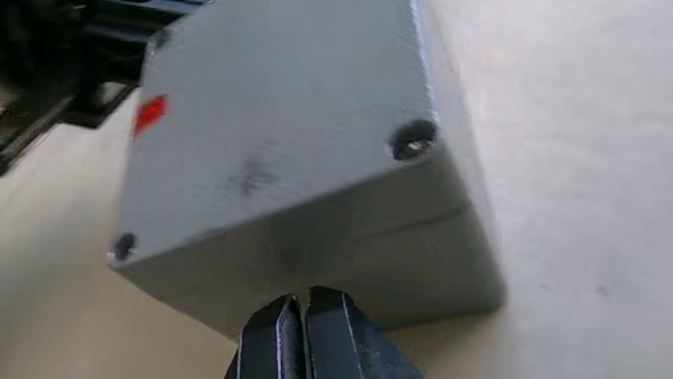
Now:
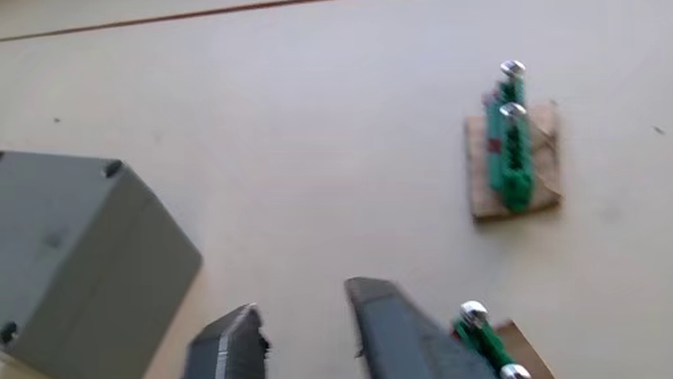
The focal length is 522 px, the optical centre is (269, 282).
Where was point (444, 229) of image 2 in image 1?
out of view
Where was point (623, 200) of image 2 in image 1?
out of view
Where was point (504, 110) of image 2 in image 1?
out of view
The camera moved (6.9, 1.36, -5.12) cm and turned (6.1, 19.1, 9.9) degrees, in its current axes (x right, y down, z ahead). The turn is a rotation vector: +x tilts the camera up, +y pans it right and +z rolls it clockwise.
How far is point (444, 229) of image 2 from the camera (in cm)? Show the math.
In image 1: out of view, so can't triangulate
Depth: about 17.5 cm
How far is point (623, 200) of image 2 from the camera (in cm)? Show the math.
In image 1: out of view, so can't triangulate
Depth: about 15.8 cm
